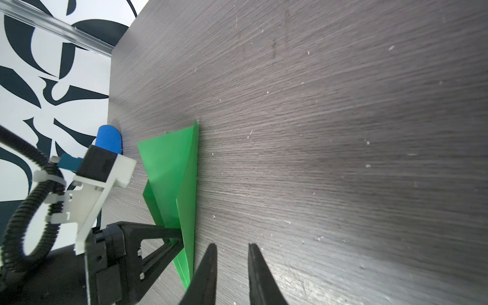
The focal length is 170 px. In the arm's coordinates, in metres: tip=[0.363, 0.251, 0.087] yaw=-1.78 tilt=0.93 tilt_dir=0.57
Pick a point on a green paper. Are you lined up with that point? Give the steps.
Green paper: pixel (168, 151)
Spot straight below the gripper: (288, 226)
Gap right in the picture ≈ -0.133 m
Gap up in the picture ≈ 0.069 m
Picture right, in the arm's axes = (cos(yaw), sin(yaw)) = (cos(-1.78), sin(-1.78)) = (-0.208, -0.978)
Picture up, in the arm's axes = (-sin(yaw), cos(yaw)) = (0.978, -0.208)
Move = gap right × picture right + gap up × picture up = -0.133 × (-0.208, -0.978) + 0.069 × (0.978, -0.208) = (0.095, 0.116) m
Target = tip + move = (0.363, 0.251) + (0.095, 0.116) = (0.458, 0.367) m
Distance to move = √(0.095² + 0.116²) = 0.150 m
Lined up (within 0.02 m)? 0.150 ≥ 0.02, so no
